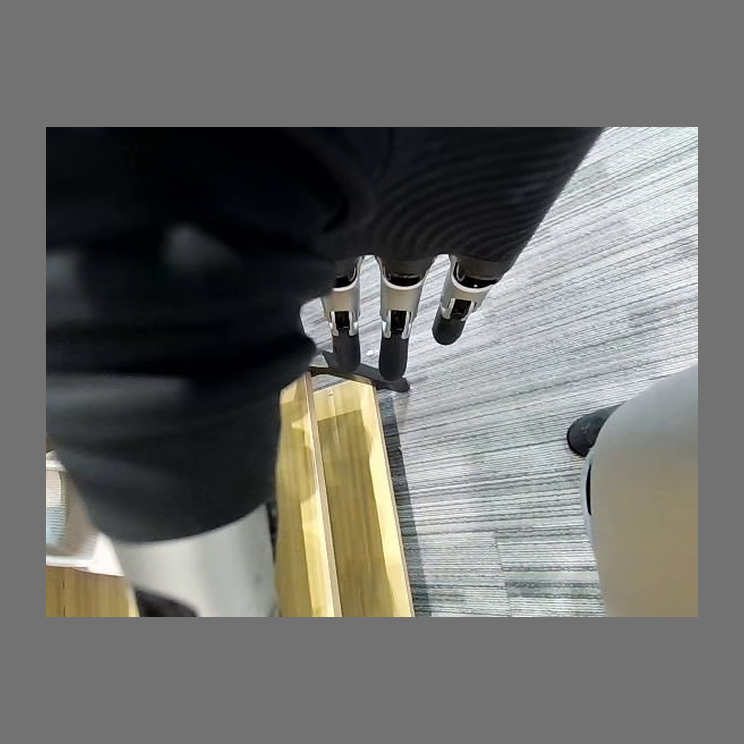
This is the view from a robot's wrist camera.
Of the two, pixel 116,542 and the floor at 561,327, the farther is the floor at 561,327.
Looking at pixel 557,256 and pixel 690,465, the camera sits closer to pixel 690,465.
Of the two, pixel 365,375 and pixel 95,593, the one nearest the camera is pixel 95,593.
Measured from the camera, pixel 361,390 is 58.2 centimetres away.
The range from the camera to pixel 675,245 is 47.2 centimetres.
